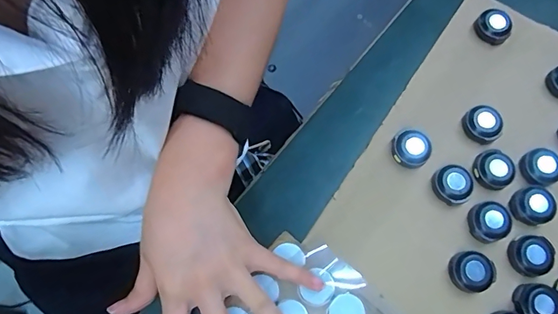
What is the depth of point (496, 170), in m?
0.316
